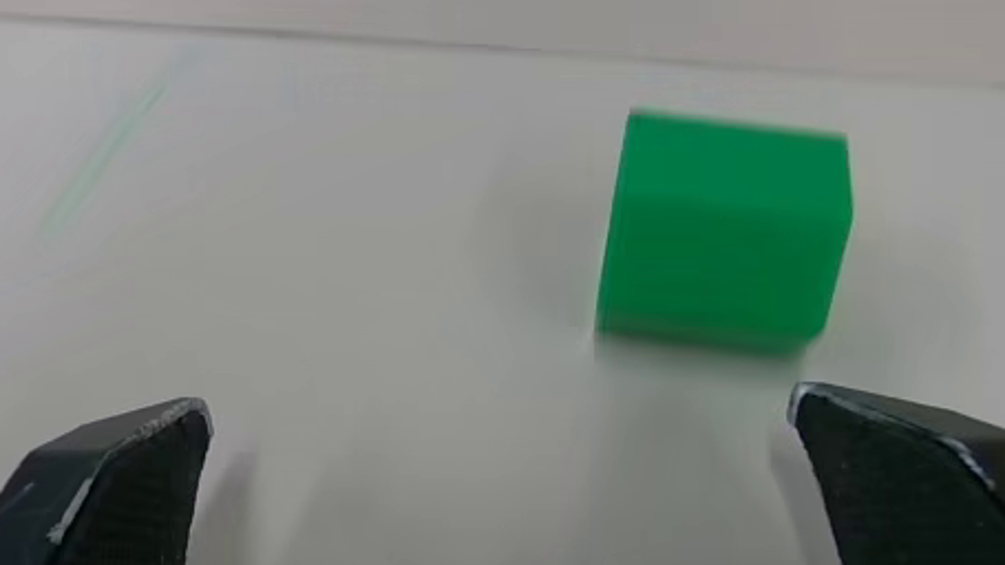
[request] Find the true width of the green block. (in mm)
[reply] 30 millimetres.
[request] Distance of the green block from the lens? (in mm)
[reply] 112 millimetres.
